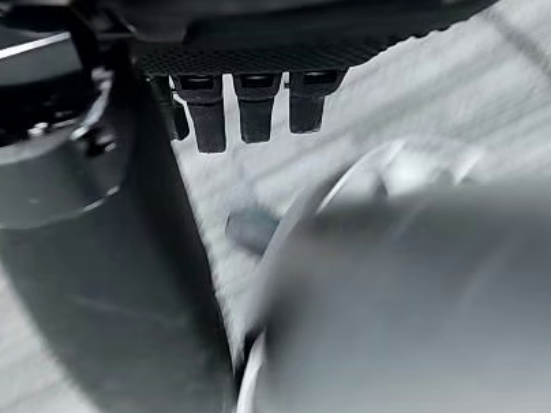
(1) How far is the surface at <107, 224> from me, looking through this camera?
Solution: around 2.3 inches
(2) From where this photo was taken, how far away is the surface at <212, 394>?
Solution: around 3.7 inches
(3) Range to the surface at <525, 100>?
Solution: around 22.5 inches
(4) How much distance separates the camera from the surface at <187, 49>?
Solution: around 2.5 inches
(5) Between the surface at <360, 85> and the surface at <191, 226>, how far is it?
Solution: around 21.8 inches
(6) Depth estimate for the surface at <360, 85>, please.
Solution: around 23.1 inches
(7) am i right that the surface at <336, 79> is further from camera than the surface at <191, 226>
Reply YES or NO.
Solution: YES
